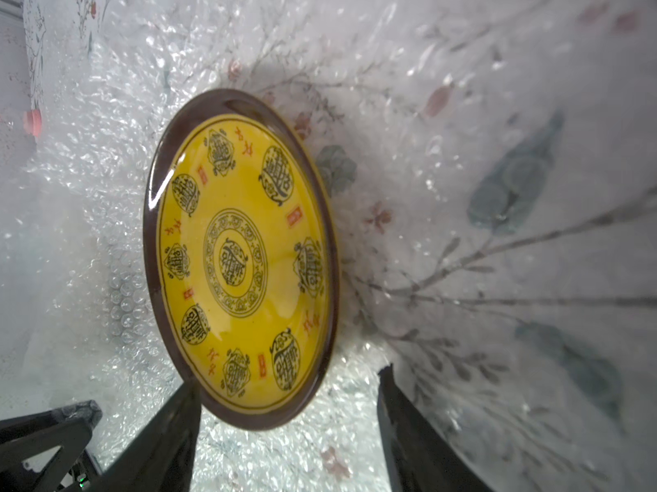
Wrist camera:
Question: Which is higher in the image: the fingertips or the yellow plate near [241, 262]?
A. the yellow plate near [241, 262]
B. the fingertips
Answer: A

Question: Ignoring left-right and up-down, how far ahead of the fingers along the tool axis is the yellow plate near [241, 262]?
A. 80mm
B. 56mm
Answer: B

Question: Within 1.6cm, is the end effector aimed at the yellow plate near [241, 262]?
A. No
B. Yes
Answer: A

